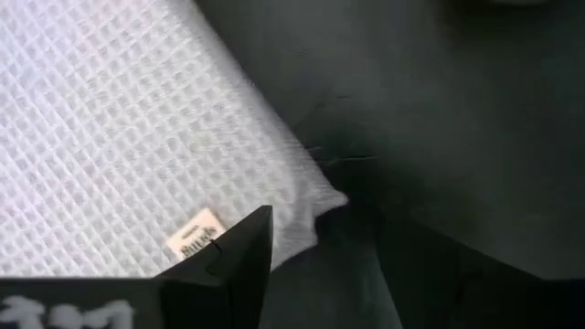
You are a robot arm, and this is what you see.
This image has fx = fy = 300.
Point to the small sewn label.
x=195, y=235
Straight-line distance, the surface at x=217, y=251 to the surface at x=267, y=31? Answer in a sentence.
That's roughly 100 millimeters.
How far away does the surface at x=227, y=117 sit from the point where this was shot? Answer in a sentence.
The depth is 131 millimeters.
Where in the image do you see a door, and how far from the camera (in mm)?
The camera can't see the door from here.
